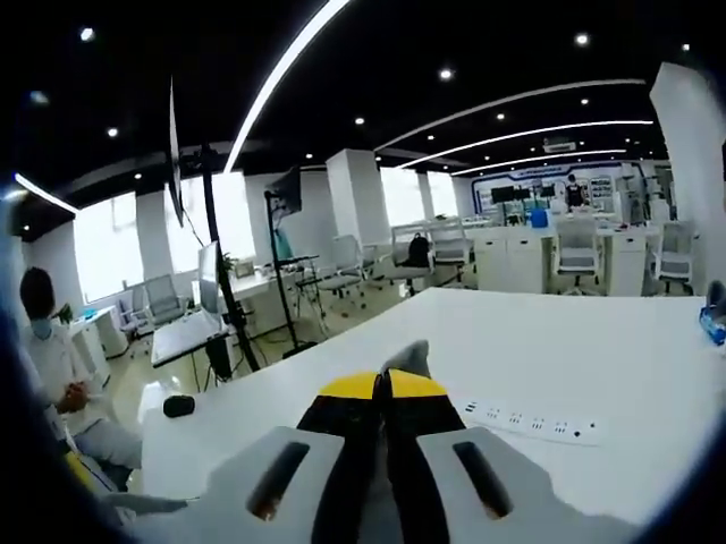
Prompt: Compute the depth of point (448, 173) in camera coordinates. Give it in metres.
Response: 5.45 m.

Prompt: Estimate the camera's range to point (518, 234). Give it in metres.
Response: 2.36 m.

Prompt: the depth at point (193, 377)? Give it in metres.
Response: 1.75 m.

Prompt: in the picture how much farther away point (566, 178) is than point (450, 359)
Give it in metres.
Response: 3.84 m.

